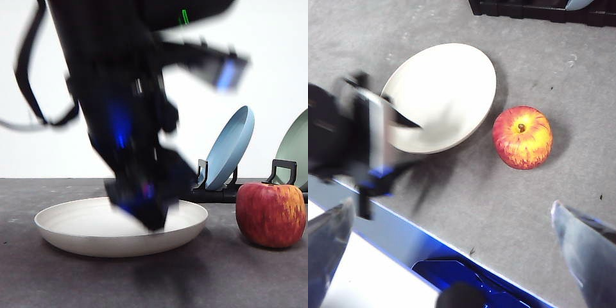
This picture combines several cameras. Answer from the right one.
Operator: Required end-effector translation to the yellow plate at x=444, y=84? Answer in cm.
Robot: 2 to the left, then 0 up, then 38 forward
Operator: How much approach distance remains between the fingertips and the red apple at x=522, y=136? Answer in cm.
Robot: 19
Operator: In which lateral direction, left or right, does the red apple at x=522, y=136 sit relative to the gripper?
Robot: right
